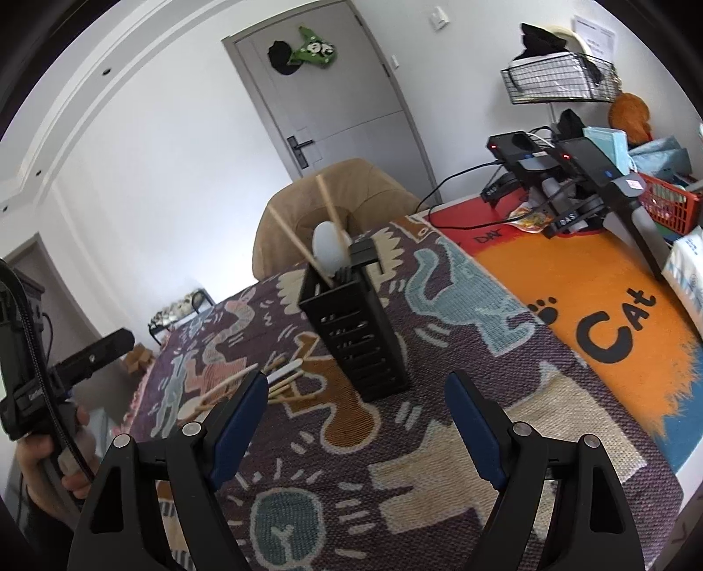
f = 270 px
Report the point-to-point distance between the white spoon at pixel [327, 255] and the black holder at pixel [356, 338]. In mm, please. Number only.
75
Does the white spoon at pixel [327, 255] sit beyond the 100 mm mark from the camera? True or false?
True.
What's the z-distance of the spot at pixel [415, 507] from the camera, in mm? Number only.
143
Which one is farther, camera-wise: the black holder at pixel [356, 338] or the spot at pixel [245, 352]?
spot at pixel [245, 352]
Please identify which of the spot at pixel [441, 147] and the spot at pixel [569, 309] is nearest the camera.
spot at pixel [569, 309]
